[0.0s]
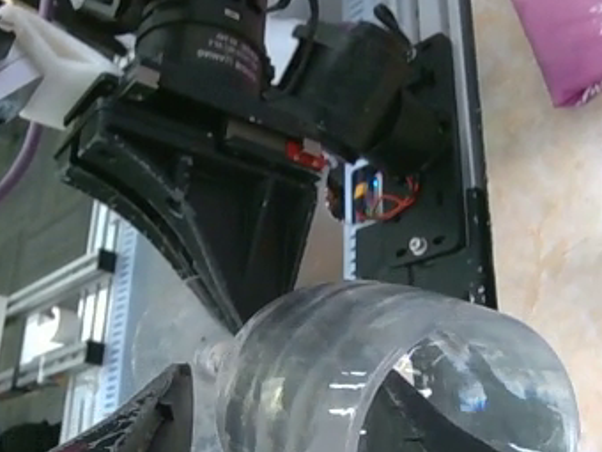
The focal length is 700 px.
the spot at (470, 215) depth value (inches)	20.3
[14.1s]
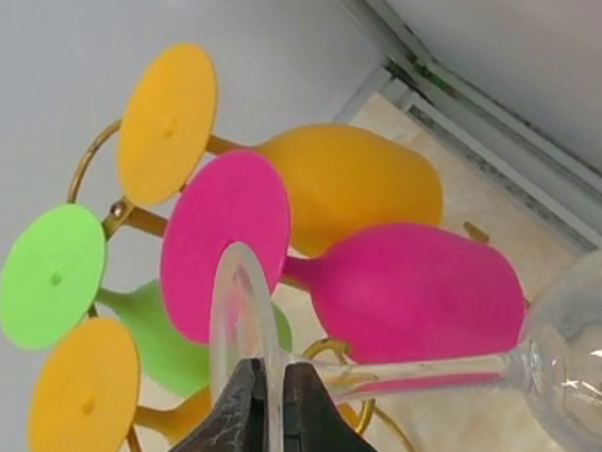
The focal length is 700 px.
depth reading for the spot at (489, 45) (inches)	20.2
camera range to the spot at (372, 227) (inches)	12.8
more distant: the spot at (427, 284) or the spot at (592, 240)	spot at (592, 240)
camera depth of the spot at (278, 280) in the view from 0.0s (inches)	11.9
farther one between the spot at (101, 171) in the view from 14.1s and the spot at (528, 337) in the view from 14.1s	spot at (101, 171) in the view from 14.1s
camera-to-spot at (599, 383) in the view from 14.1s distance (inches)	6.6
